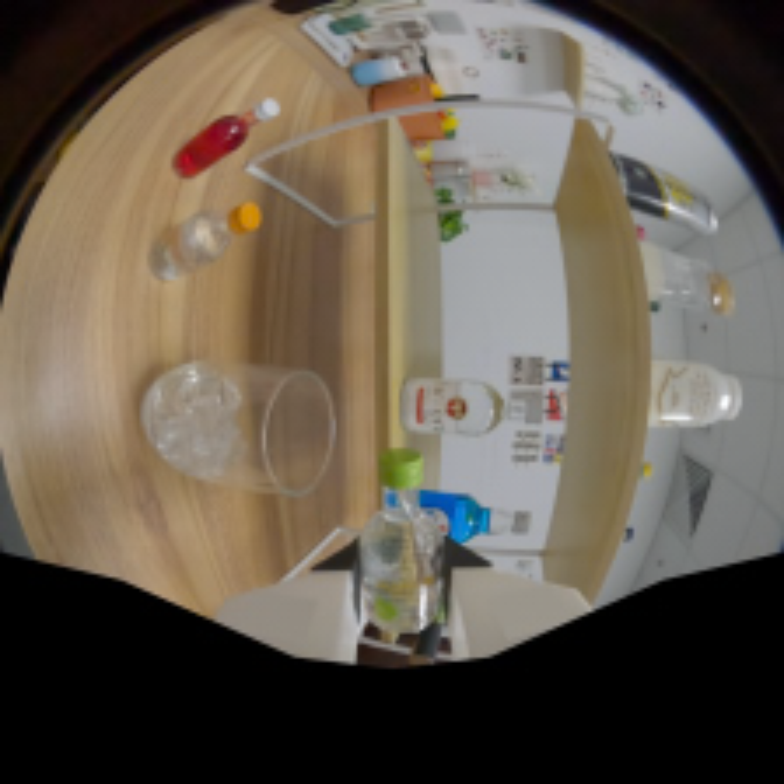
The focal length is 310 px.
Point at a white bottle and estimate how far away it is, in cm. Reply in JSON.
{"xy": [449, 407], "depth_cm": 19.6}
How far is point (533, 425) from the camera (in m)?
1.859
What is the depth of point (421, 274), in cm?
26.0
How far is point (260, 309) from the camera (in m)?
0.285
